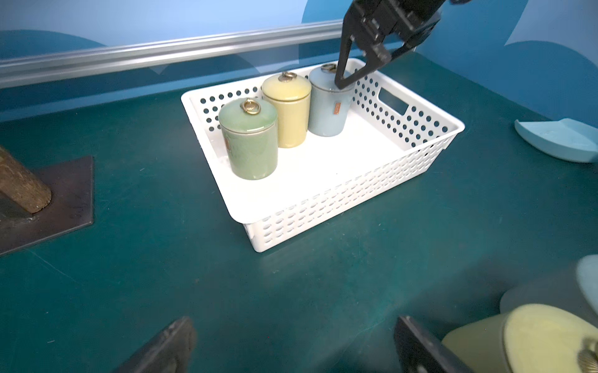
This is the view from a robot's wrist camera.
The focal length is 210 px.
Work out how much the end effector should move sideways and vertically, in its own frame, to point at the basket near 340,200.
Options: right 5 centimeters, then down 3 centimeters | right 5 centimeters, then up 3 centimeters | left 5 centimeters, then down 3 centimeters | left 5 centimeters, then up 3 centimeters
right 5 centimeters, then down 3 centimeters
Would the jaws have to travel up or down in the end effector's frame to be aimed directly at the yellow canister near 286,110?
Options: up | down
up
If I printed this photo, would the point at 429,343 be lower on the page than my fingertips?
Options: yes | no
yes
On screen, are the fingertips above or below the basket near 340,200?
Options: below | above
below
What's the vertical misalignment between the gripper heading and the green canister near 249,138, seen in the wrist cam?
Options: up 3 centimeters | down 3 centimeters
up 3 centimeters
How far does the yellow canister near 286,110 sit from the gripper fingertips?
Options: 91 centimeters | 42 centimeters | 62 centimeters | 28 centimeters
28 centimeters
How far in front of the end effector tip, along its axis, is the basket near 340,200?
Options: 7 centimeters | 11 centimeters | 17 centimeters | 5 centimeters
17 centimeters
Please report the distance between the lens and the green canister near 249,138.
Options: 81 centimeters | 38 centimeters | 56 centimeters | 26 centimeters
26 centimeters
